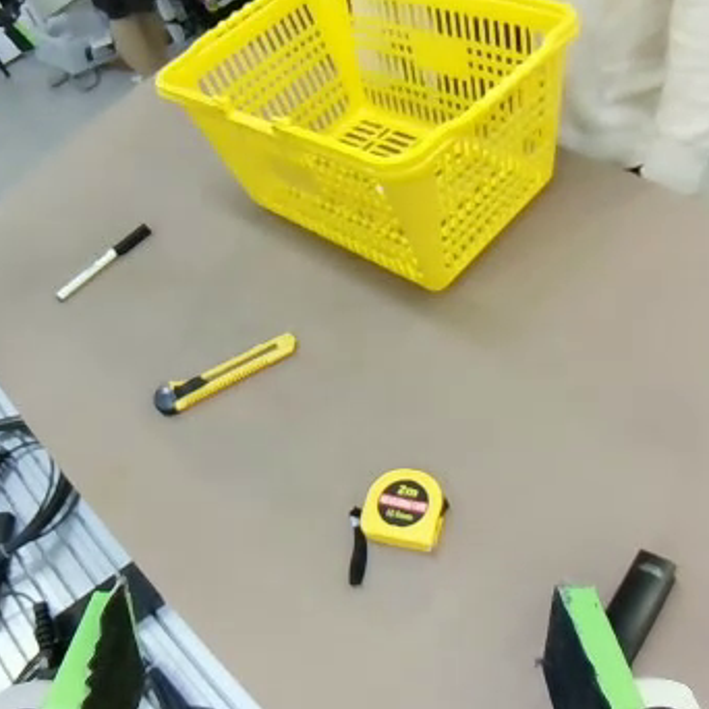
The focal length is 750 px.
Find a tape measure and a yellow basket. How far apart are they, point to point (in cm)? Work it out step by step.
Tape measure: at (405, 506), depth ≈ 54.7 cm
Yellow basket: at (378, 104), depth ≈ 85.6 cm
Difference across the image ≈ 41.6 cm
Depth difference = 85.6 − 54.7 = 30.9 cm
Total distance = √(difference across the image² + depth difference²) = √(41.6² + 30.9²) = 51.8 cm
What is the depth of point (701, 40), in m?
0.608
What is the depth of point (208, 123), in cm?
69.7
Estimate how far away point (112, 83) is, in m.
3.239
